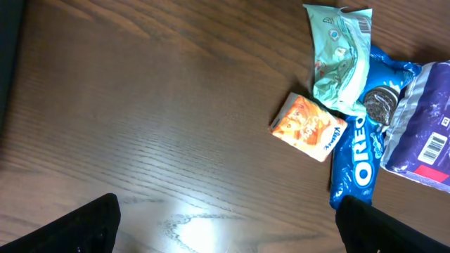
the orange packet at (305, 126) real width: 5 cm
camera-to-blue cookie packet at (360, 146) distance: 26 cm
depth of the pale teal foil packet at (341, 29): 22 cm
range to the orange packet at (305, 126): 25 cm
